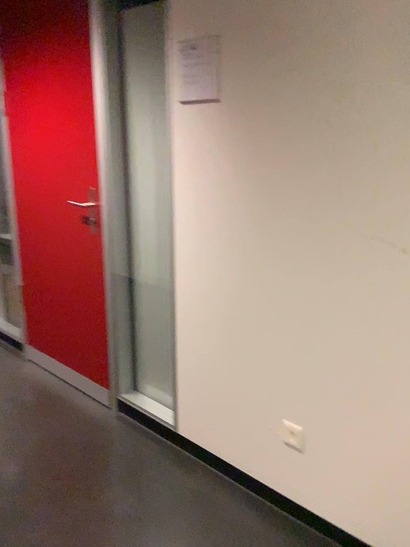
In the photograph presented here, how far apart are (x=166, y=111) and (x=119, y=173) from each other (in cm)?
40

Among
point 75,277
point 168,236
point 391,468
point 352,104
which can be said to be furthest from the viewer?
point 75,277

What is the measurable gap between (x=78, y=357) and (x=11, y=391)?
415 millimetres

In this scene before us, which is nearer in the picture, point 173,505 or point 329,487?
point 329,487

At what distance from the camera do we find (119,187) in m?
2.56

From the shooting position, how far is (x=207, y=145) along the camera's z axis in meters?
2.01

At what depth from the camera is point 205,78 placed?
6.40 ft

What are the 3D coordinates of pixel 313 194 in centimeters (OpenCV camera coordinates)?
(34, -25, 171)

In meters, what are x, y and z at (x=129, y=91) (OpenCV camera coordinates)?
(-0.33, -0.81, 2.43)

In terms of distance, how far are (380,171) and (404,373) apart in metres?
0.58

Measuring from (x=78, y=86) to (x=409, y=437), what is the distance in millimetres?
2042

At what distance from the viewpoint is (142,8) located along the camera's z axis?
230 cm

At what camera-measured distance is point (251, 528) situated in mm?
1979

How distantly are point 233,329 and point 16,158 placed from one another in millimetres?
1812

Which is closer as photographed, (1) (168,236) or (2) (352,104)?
(2) (352,104)

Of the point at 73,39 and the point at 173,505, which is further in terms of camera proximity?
the point at 73,39

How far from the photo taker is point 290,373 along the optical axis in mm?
1909

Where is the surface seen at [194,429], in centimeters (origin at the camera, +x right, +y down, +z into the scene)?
(-4, 68, 239)

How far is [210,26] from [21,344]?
2.51 meters

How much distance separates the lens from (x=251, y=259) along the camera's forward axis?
195 centimetres

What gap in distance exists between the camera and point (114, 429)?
2.67 meters

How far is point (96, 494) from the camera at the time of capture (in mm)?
2169

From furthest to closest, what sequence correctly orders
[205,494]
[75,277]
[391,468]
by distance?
1. [75,277]
2. [205,494]
3. [391,468]
